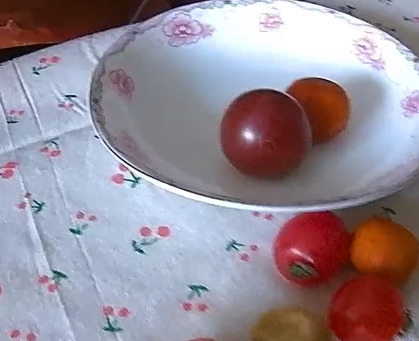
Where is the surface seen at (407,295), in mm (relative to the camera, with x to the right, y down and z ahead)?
(84, 50, 189)

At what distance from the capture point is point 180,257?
20.5 cm

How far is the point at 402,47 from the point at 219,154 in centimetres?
13.1

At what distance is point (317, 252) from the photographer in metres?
0.18

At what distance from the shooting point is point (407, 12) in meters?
0.35

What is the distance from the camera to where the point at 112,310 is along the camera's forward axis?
0.18 m

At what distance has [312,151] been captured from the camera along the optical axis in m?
0.24

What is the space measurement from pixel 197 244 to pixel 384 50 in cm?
16.7

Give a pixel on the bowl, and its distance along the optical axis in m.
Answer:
(179, 86), 0.280 m

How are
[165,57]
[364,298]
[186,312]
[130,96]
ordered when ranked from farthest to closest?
[165,57], [130,96], [186,312], [364,298]

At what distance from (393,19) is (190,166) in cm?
22.6

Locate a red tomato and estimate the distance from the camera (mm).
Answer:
[366, 311], 163 mm

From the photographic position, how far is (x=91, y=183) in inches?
9.28

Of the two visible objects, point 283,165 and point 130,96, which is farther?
point 130,96

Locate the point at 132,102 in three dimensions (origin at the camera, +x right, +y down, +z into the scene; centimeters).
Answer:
(-4.1, -3.7, 25.9)

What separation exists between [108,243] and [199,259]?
0.136 feet

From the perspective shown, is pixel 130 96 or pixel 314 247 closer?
pixel 314 247

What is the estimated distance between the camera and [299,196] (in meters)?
0.21

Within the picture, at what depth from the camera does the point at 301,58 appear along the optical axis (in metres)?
0.30

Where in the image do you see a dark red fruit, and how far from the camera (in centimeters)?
(265, 132), 20.6 centimeters

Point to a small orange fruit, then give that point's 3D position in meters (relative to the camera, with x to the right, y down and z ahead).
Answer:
(322, 107), at (0.055, -0.032, 0.232)
